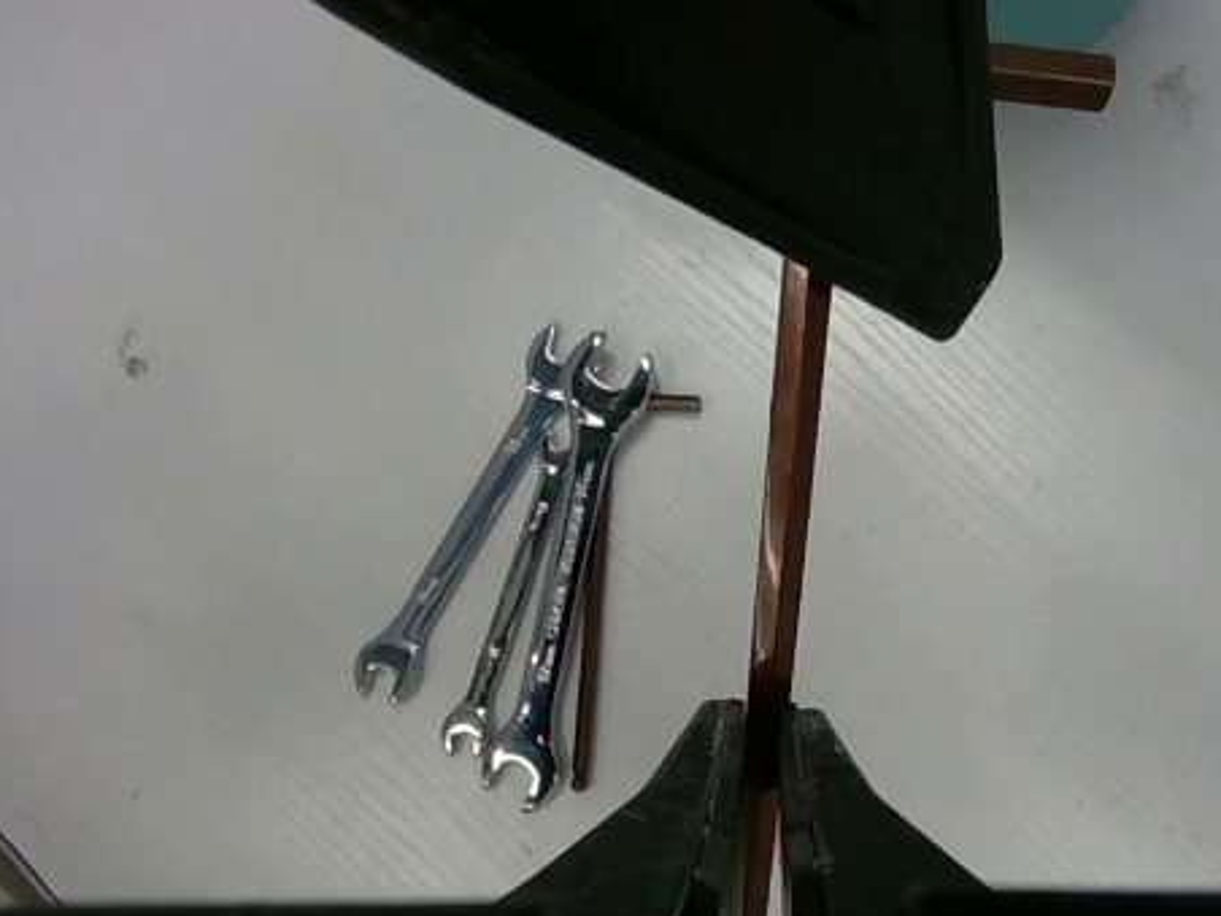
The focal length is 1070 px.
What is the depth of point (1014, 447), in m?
0.33
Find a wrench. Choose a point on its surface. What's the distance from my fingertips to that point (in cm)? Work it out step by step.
Where the fingertips would meet: pixel (760, 729), depth ~ 14.9 cm
Wrench: pixel (395, 652), depth ~ 33.7 cm
Forward = object depth - fingertip depth = 33.7 - 14.9 = 18.8 cm
Right of the fingertips ~ -11.6 cm
Down from the fingertips ~ 0.2 cm
Straight-line distance = sqrt(forward**2 + right**2 + down**2) = sqrt(18.8**2 + (-11.6)**2 + 0.2**2) = 22.1 cm
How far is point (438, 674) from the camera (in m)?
0.34
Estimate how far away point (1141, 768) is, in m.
0.32
